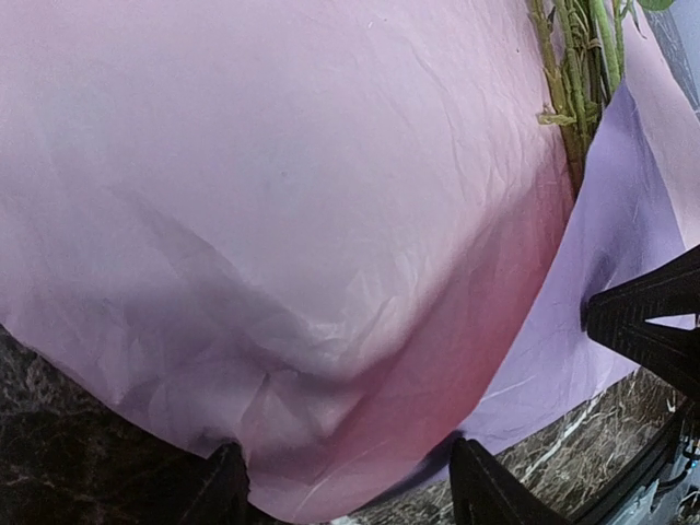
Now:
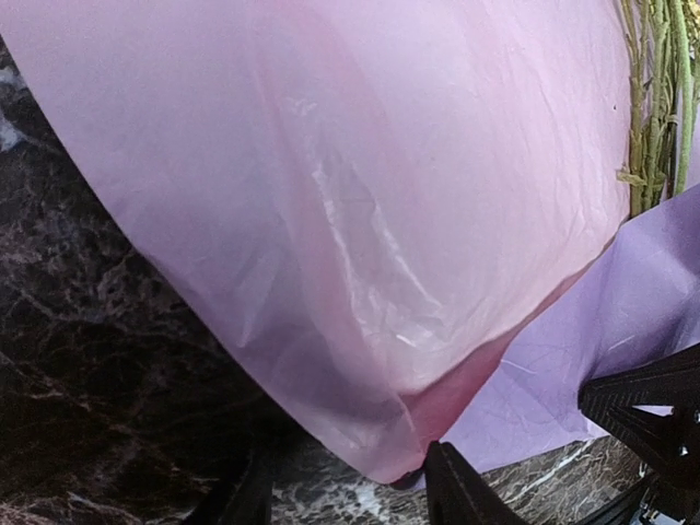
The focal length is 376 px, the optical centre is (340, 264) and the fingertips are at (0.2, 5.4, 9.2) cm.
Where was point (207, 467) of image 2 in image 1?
[167, 520]
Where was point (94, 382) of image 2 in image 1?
[49, 461]
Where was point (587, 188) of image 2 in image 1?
[502, 144]
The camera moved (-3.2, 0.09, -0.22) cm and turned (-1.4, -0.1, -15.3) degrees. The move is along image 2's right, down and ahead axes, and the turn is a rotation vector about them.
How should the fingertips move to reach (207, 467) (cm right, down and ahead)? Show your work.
Same point in image 1: (167, 520)
Lens distortion: too large to triangulate
Depth: about 9.0 cm
Right of the camera: about -3.7 cm
Down from the camera: about 5.7 cm
Offset = (right, down, depth) - fingertips = (-3.7, 5.7, 9.0) - (0.2, 5.4, 9.2) = (-3.9, 0.3, -0.2) cm
Would the fingertips close on that exact spot? maybe
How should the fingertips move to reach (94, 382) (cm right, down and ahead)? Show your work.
Same point in image 1: (49, 461)
Lens distortion: too large to triangulate
Depth: about 7.6 cm
Right of the camera: about -6.1 cm
Down from the camera: about 2.9 cm
Offset = (right, down, depth) - fingertips = (-6.1, 2.9, 7.6) - (0.2, 5.4, 9.2) = (-6.3, -2.5, -1.6) cm
Would the fingertips close on that exact spot? no
